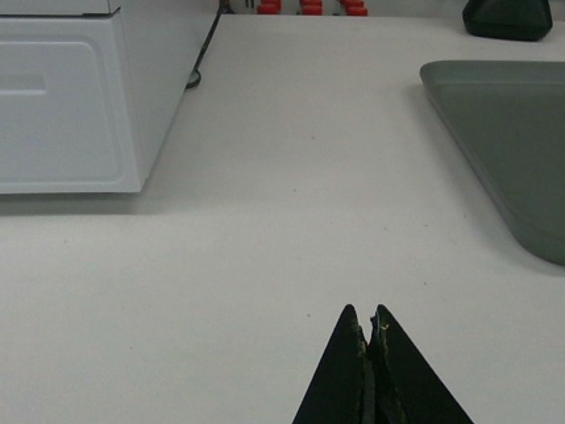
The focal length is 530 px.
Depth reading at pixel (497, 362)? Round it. 19 cm.
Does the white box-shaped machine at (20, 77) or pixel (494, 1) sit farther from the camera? Pixel (494, 1).
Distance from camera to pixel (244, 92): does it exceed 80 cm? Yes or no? No.
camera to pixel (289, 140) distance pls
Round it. 36 cm.
